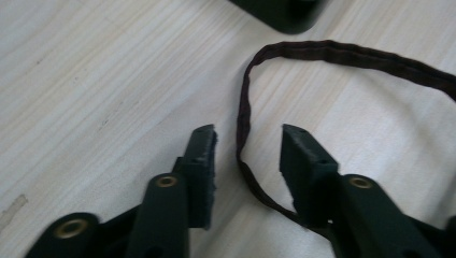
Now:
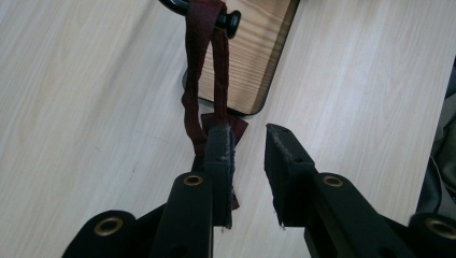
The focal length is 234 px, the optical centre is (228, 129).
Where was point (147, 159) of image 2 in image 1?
[74, 49]
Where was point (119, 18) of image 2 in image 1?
out of view
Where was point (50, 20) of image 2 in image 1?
out of view
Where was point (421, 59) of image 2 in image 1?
out of view
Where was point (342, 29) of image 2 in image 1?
out of view
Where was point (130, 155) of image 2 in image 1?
[46, 33]
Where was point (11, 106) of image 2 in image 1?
out of view
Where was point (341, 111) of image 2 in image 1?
out of view
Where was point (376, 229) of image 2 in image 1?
on the gripper
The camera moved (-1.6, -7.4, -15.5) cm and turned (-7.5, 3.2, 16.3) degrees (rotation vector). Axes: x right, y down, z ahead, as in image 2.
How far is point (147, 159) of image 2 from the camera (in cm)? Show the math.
In image 1: (74, 49)
Lens distortion: small
Corrected for the turn = (74, 49) rotated by (7.5, -3.2, -16.3) degrees = (25, 63)
Shift in x = 25 - 147 = -122 px
Pixels from centre = 25 - 228 = -203 px
Depth = (focal length · move right - pixels from centre · move ahead) / shift = (234 · (-1.6) - (-203) · (-15.5)) / (-122) = (-374.4 - 3146.5) / (-122) = -3520.9 / (-122) = 28.9 cm
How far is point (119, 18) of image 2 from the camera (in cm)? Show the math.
In image 1: out of view, so can't triangulate
Depth ≈ 30.9 cm
